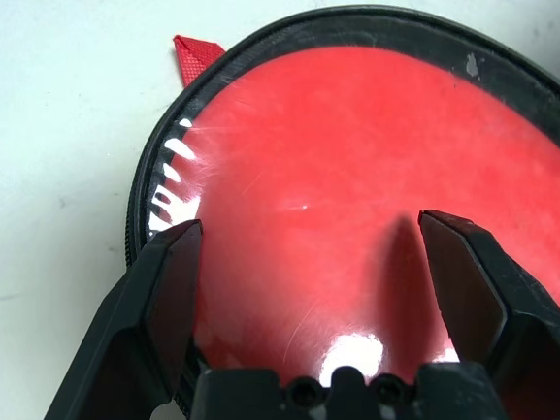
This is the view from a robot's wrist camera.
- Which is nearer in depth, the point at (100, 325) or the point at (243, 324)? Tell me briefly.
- The point at (100, 325), it seems.
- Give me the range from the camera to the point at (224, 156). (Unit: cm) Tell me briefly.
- The depth is 13 cm.
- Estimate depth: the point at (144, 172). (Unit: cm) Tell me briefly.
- Somewhere near 12 cm.
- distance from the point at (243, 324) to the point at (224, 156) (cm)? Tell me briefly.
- 6 cm
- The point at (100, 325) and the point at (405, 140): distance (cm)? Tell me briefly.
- Around 12 cm, point to point.
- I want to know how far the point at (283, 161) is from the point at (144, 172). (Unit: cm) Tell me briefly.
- That's roughly 5 cm.
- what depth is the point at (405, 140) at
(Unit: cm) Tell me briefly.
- Looks like 14 cm.
